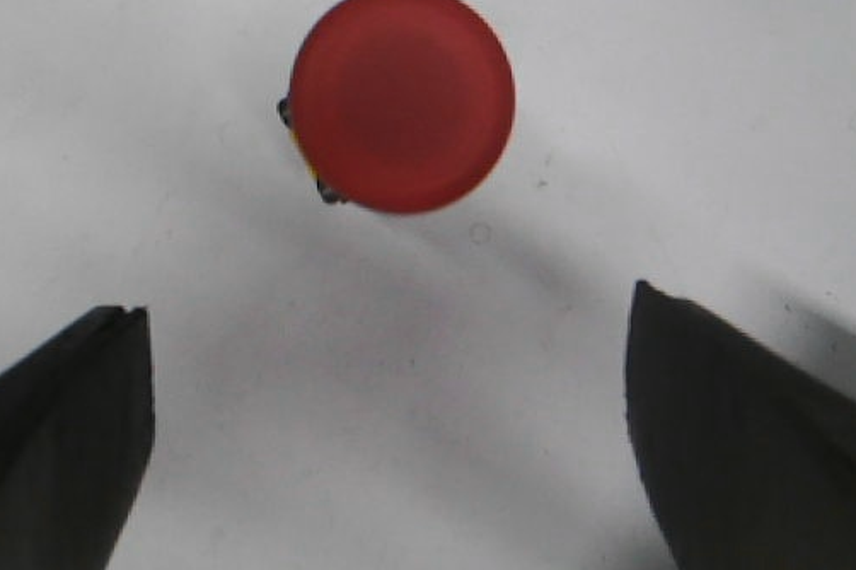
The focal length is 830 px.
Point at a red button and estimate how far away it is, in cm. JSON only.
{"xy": [399, 91], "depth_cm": 14.1}
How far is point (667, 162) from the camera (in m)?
0.223
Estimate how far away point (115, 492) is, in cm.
9.8
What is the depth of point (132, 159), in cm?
21.1
